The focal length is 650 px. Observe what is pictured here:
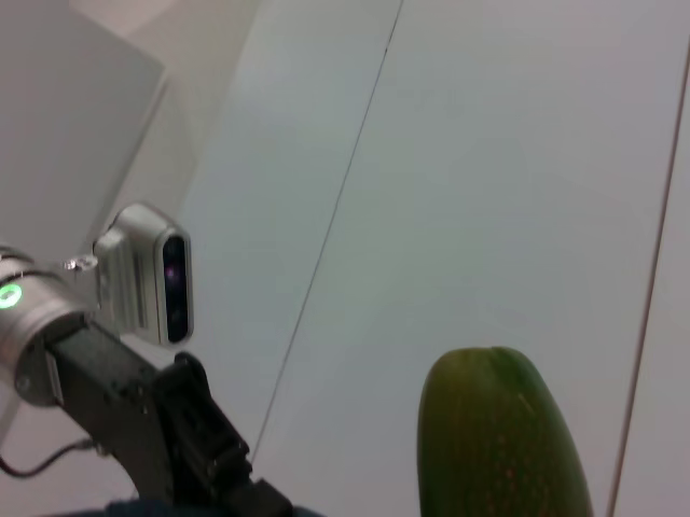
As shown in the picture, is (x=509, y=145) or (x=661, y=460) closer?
(x=661, y=460)

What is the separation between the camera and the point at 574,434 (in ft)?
1.481

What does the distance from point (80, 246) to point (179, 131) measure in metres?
0.327

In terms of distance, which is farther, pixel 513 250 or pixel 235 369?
pixel 235 369

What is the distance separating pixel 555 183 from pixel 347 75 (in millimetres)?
374

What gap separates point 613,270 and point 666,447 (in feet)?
0.426

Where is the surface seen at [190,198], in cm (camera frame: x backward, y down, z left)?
(-98.5, -9.4, 24.4)

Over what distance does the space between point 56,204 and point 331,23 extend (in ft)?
2.193

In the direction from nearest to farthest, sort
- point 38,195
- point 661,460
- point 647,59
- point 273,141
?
point 661,460 < point 647,59 < point 273,141 < point 38,195

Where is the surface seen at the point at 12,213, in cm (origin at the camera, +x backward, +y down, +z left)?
(-120.3, -8.6, 62.1)

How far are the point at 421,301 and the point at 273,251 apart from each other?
248mm

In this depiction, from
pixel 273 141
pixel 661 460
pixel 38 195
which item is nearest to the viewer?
pixel 661 460

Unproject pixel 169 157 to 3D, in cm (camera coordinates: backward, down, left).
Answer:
(-112.6, -17.7, 31.4)

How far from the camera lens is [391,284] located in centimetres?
62.0

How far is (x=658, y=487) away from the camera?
406mm

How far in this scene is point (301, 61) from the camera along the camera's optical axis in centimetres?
93.0

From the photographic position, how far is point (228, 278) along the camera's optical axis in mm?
817

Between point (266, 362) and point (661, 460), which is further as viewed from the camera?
point (266, 362)

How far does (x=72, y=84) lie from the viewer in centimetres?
128.0

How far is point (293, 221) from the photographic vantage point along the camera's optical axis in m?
0.772

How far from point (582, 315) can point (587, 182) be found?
4.49 inches

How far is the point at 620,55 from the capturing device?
55.8 centimetres

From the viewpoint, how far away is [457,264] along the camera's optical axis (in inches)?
22.74
